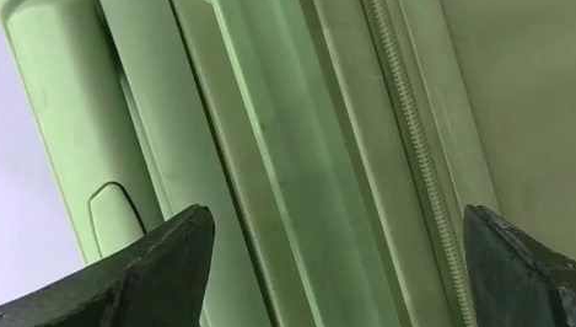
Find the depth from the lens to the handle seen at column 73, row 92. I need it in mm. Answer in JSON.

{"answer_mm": 164}

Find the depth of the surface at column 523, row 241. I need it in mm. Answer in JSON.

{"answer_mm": 110}

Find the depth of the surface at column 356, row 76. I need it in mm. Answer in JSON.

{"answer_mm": 178}

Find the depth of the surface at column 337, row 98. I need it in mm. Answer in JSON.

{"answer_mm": 184}

